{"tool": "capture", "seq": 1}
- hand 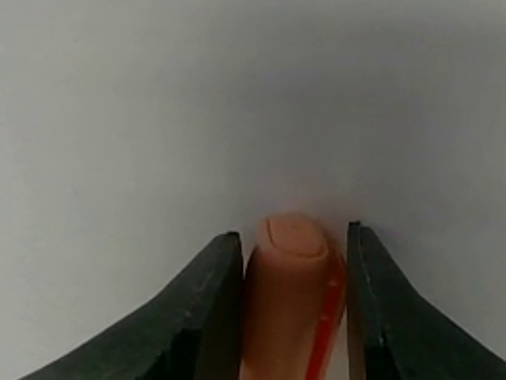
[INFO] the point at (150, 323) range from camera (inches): 3.9
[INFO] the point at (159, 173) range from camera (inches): 6.6
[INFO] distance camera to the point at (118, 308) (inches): 7.1
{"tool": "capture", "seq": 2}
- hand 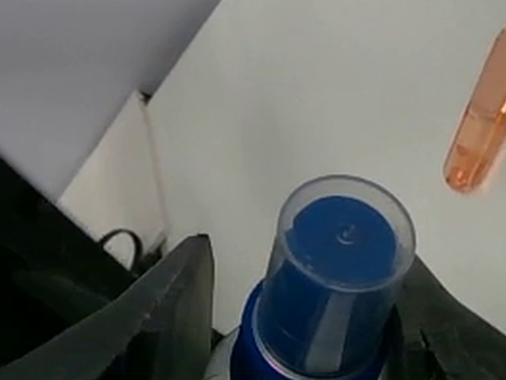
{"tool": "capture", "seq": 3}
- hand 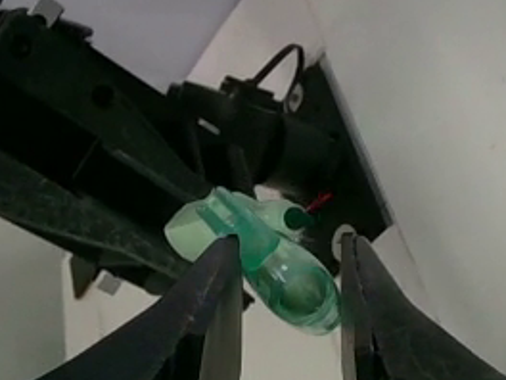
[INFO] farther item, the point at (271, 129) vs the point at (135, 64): point at (135, 64)
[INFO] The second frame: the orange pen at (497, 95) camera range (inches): 14.2
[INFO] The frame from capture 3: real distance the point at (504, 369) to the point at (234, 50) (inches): 20.0
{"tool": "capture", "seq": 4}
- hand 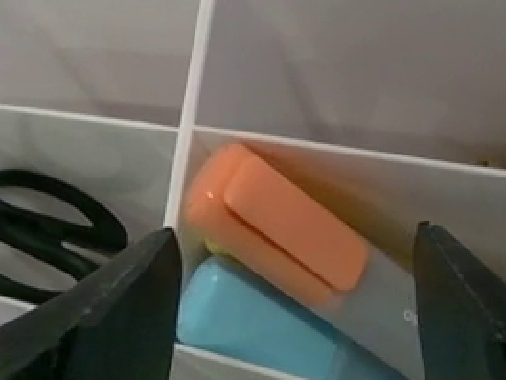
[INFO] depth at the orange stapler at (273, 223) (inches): 7.0
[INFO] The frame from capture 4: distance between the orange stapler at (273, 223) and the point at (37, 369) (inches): 3.8
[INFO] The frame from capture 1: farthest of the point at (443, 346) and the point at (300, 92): point at (300, 92)
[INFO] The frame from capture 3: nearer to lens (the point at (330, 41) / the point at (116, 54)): point at (330, 41)
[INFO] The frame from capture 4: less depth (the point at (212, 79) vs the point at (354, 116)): point at (212, 79)
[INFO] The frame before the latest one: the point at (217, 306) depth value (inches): 4.2
